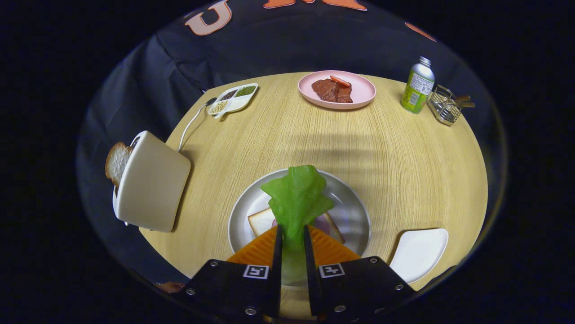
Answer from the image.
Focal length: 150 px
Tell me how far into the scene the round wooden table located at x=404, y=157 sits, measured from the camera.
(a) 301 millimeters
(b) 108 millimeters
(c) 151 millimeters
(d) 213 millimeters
(d)
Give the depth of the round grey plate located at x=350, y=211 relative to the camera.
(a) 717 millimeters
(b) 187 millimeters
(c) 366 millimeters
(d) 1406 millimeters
(b)
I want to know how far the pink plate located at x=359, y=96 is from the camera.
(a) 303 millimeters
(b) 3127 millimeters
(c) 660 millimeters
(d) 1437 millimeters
(a)
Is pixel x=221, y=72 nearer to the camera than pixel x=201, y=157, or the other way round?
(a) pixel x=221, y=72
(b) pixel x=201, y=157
(b)
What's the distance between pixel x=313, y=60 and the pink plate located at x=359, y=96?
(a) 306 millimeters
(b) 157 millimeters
(a)
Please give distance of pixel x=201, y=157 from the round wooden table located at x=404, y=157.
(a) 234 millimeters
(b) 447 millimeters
(b)
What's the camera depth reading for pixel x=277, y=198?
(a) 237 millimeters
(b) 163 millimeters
(b)
